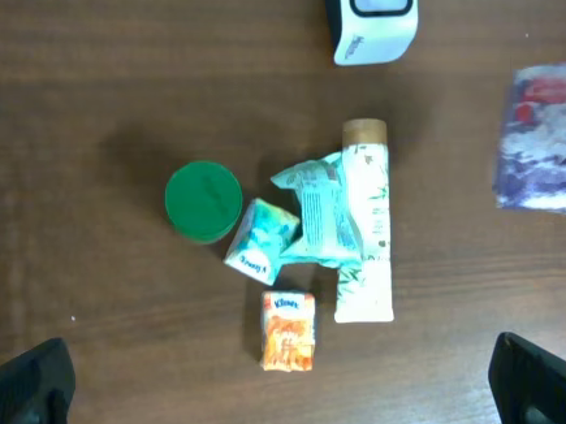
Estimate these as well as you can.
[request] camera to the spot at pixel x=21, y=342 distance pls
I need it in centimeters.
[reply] 39.3
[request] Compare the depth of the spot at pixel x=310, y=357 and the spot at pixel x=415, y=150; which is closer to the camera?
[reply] spot at pixel x=310, y=357
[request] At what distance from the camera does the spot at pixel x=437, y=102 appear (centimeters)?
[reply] 51.9
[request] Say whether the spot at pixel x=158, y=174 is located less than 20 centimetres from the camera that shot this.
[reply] nope
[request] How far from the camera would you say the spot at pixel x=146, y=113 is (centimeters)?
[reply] 44.8
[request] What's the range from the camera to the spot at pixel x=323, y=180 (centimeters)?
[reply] 42.6
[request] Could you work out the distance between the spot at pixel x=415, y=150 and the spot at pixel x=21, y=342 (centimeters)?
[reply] 46.1
